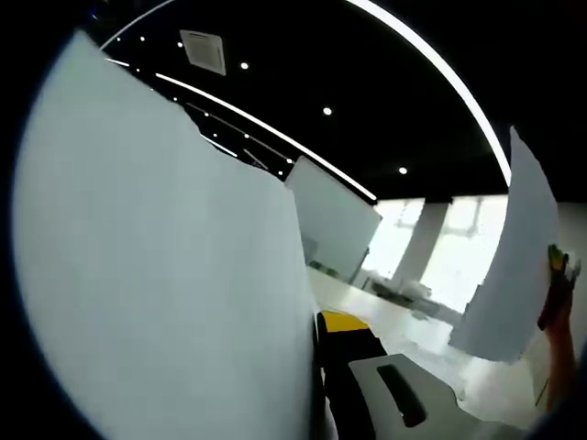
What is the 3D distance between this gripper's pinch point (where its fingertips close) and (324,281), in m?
0.709

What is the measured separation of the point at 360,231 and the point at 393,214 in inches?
113.32

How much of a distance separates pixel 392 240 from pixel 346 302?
3419 mm

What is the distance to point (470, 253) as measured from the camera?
6.456 ft

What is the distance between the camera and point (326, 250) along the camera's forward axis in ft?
4.745

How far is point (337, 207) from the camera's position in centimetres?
144.2

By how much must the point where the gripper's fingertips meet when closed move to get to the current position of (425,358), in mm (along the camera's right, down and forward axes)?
(269, 272, 178)

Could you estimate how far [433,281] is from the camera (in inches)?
90.97

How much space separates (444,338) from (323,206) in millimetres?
1147

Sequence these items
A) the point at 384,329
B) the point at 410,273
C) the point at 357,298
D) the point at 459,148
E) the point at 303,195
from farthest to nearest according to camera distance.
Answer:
the point at 410,273, the point at 459,148, the point at 303,195, the point at 357,298, the point at 384,329

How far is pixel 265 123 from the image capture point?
3.815 meters

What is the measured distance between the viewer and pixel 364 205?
1550 mm

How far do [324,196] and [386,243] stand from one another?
113.62 inches

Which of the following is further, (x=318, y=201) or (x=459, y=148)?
(x=459, y=148)

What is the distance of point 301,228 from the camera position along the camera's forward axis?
4.410ft

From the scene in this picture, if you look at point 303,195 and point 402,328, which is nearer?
point 402,328

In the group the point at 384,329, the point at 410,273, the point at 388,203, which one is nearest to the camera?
the point at 384,329

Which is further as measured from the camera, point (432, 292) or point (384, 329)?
point (432, 292)

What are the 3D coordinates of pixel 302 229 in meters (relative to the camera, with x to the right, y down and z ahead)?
(-0.058, 0.065, 1.347)

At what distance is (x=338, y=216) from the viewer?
1.458 meters

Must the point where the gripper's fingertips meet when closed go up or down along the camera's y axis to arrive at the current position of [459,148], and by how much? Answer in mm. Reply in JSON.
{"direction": "up", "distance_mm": 1030}

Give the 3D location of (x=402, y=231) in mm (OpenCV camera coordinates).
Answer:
(1812, 221, 3533)

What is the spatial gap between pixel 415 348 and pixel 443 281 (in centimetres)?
246.6

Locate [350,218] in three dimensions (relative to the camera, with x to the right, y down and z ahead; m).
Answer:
(0.317, -0.013, 1.506)

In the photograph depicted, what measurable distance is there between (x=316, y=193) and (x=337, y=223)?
28.4 centimetres

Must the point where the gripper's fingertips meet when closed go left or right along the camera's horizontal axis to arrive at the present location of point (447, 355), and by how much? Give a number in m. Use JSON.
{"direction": "right", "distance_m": 0.420}

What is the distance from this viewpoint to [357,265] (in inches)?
62.74
